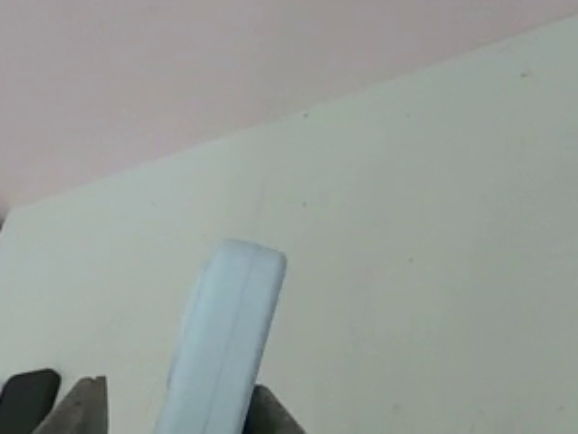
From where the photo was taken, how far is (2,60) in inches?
32.81

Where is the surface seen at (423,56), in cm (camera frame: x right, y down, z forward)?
(12.5, -15.1, 77.1)

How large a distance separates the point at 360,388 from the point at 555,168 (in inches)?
8.85

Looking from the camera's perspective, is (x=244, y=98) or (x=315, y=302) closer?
(x=315, y=302)

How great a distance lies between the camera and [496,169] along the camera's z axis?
0.638 m

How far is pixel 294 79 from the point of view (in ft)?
2.648

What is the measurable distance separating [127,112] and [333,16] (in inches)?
10.35

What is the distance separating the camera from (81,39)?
2.622ft

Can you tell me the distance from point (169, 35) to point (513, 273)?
42.4 cm

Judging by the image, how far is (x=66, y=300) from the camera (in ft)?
2.690

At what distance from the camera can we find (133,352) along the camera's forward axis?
2.320 feet

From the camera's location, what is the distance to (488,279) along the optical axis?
572 millimetres

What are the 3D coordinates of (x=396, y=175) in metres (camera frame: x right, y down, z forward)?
(0.092, -0.034, 0.690)

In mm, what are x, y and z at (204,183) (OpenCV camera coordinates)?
(-93, -36, 828)

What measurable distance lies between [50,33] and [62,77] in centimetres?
5.6

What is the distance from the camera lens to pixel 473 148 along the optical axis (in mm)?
665

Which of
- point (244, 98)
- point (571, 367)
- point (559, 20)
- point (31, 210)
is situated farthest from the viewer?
point (31, 210)

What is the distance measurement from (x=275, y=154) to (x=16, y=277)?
0.370 m

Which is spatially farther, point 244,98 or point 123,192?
point 123,192

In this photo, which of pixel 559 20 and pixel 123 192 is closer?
pixel 559 20

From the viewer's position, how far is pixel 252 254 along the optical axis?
0.419 ft

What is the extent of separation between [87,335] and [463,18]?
1.548 ft

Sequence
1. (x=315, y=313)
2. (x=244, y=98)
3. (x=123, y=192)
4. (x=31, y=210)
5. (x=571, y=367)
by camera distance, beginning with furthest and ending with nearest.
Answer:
1. (x=31, y=210)
2. (x=123, y=192)
3. (x=244, y=98)
4. (x=315, y=313)
5. (x=571, y=367)
